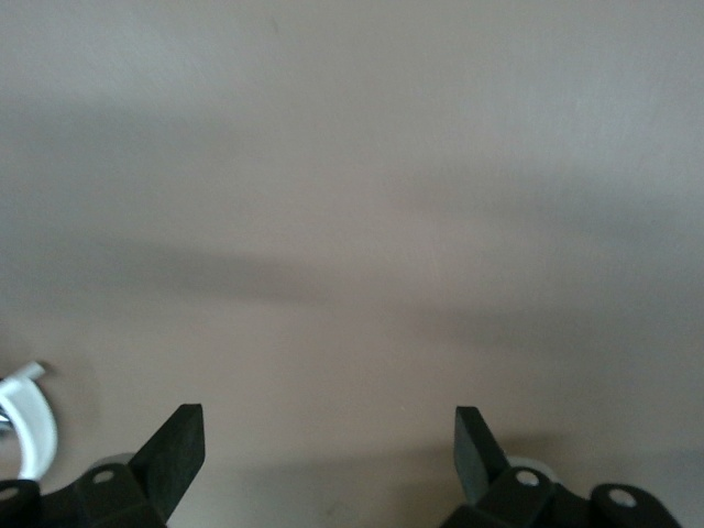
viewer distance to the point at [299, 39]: 25.5 centimeters
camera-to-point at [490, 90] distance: 26.3 centimeters
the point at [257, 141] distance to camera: 27.4 centimeters
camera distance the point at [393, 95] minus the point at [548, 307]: -4.7 centimeters
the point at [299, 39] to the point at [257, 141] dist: 6.6 centimeters
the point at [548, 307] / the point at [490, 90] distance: 15.8 centimeters
